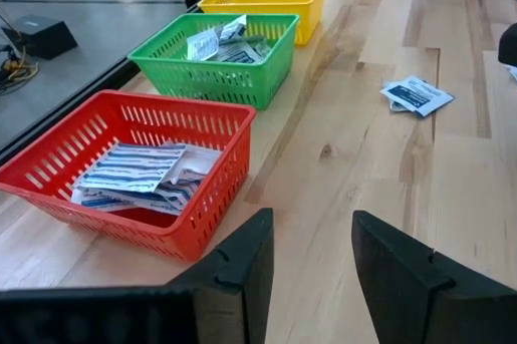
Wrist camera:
Determine if the green basket at (x=244, y=83) sits right or left of the red basket at (x=130, y=118) in the picture.
Answer: right
Is 10cm forward too short, in the sense that the gripper's fingertips would stop short of the red basket at (x=130, y=118)?
Answer: yes
If we drive the gripper forward 10cm, do the fingertips stop short of the point where they'd be even with the green basket at (x=244, y=83)?
Answer: yes
